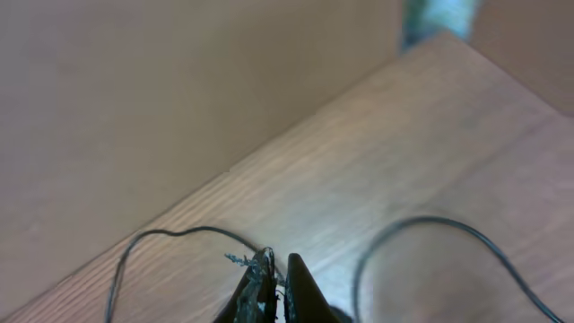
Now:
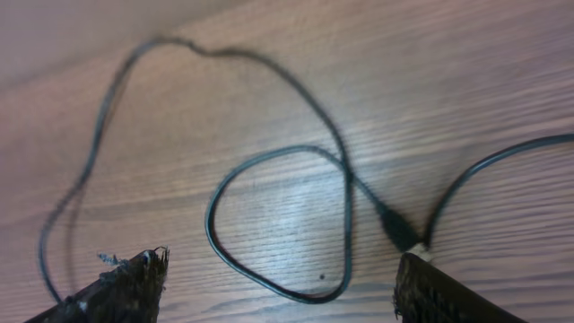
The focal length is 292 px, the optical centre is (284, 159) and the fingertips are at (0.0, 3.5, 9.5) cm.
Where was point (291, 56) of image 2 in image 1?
[233, 220]
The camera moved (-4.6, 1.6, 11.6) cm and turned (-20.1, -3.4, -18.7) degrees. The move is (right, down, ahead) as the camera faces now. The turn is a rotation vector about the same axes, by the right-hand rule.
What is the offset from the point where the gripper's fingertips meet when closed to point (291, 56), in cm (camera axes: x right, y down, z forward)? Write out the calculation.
Same point in image 1: (233, 220)
Lens distortion: small
Corrected for the turn = (233, 220) rotated by (20.1, 3.4, 18.7) degrees = (251, 101)
Disparity in y = 101 - 56 = 45 px
Pixels from centre = 101 - 159 = -58 px
Depth = (focal length × move down - pixels from centre × move ahead) / disparity = (292 × 1.6 - (-58) × 11.6) / 45 = (467.2 - (-672.8)) / 45 = 1140 / 45 = 25.3 cm
Right of the camera = (x - centre x) × depth / focal length = (291 - 284) × 25.3 / 292 = 0.6 cm
Down from the camera = (y - centre y) × depth / focal length = (56 - 159) × 25.3 / 292 = -8.9 cm
From the fingertips = (right, down, depth) - fingertips = (0.6, -8.9, 25.3) - (0.0, 3.5, 9.5) = (0.6, -12.4, 15.8) cm
Between the fingers? no
